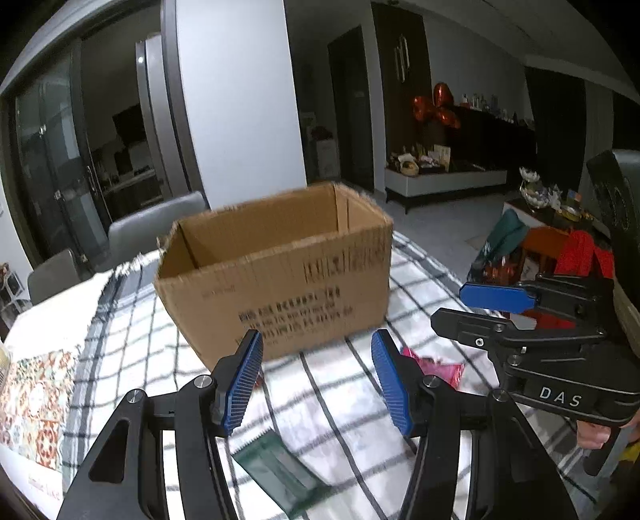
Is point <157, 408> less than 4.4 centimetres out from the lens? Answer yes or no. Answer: no
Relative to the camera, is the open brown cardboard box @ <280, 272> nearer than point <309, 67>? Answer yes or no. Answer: yes
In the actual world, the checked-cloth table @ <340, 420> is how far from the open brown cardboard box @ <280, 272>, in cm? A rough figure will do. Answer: 16 centimetres
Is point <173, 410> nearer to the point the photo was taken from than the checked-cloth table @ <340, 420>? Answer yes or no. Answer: yes
